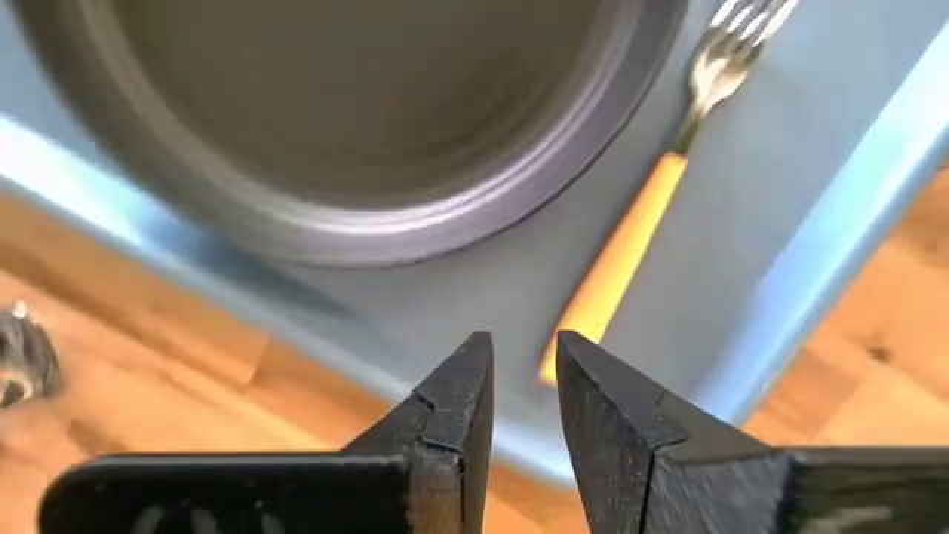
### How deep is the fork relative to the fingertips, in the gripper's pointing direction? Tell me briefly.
Around 12.1 centimetres forward.

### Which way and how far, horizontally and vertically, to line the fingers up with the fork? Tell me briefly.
9.0 centimetres to the right and 6.3 centimetres up should do it.

